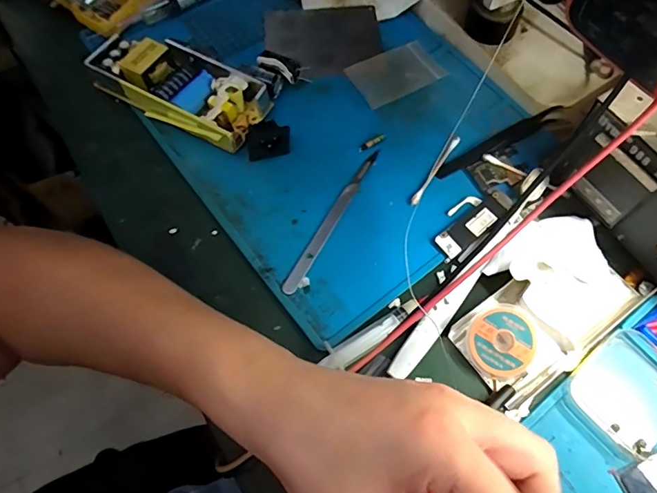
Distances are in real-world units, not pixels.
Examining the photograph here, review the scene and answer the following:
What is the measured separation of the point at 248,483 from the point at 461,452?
242 mm

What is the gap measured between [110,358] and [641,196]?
0.318m

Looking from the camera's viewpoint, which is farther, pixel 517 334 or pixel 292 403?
pixel 517 334

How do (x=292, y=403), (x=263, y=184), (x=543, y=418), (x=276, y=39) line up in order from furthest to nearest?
(x=276, y=39) > (x=263, y=184) > (x=543, y=418) > (x=292, y=403)

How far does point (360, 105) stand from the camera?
0.375m

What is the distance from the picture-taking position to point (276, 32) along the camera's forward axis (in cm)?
40.2

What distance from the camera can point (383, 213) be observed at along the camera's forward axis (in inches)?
13.33

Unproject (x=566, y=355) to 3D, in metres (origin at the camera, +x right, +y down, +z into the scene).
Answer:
(0.152, 0.070, 0.289)

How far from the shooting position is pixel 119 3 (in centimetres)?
40.0

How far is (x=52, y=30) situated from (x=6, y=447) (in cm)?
82.2

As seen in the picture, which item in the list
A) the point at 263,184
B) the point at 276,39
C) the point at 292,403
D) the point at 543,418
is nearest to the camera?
the point at 292,403

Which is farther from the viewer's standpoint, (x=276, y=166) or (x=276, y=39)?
(x=276, y=39)

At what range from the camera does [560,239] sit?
310mm

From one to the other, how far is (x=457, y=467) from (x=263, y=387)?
0.089m

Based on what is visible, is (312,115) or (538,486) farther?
(312,115)

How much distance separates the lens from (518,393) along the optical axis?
278 millimetres

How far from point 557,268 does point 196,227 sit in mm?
248

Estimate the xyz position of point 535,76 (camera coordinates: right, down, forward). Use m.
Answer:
(0.166, -0.136, 0.364)

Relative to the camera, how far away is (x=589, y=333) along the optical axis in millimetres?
292

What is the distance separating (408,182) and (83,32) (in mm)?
301

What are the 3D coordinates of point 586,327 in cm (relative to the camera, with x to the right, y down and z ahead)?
(16.8, 5.3, 29.3)

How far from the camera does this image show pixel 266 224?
333mm

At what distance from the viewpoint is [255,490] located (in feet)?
1.193
